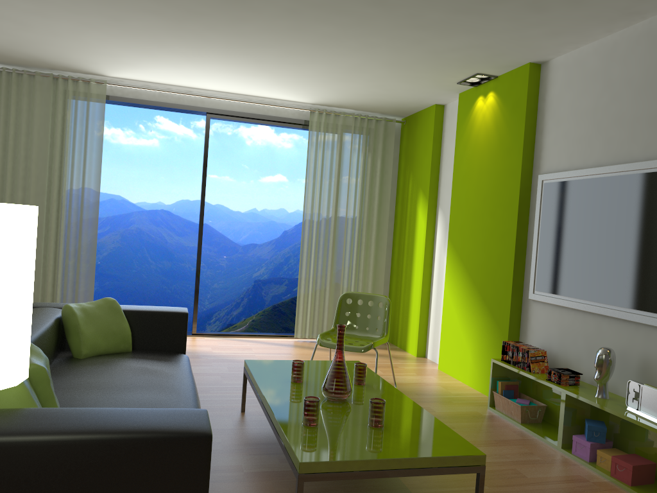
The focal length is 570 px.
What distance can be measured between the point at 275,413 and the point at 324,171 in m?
4.03

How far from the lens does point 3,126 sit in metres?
5.50

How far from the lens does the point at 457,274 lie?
205 inches

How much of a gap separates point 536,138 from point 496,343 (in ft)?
5.34

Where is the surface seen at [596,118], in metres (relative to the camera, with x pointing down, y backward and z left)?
(-0.84, -3.75, -1.77)

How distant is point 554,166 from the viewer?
4.14 metres

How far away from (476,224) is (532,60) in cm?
141

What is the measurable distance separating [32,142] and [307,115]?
2836 millimetres

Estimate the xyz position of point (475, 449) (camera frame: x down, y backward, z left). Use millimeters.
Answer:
(872, -2442, -629)

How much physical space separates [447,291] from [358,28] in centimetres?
259

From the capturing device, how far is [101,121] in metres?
5.73

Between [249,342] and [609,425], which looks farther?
[249,342]

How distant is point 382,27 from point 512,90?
4.36 ft

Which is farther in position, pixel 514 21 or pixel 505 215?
pixel 505 215

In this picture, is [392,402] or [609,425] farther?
[609,425]

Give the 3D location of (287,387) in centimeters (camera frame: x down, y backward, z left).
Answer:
(79, -320, 23)

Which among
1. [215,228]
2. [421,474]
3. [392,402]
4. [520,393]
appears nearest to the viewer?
[421,474]

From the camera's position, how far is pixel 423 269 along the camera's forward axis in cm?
592

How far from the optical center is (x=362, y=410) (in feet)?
9.44

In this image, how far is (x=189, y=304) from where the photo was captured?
12227 millimetres

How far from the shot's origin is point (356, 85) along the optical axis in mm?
5381

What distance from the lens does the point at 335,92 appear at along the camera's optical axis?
5.71 meters

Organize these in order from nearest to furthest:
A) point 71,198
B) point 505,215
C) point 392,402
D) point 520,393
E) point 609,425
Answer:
point 392,402 < point 609,425 < point 520,393 < point 505,215 < point 71,198
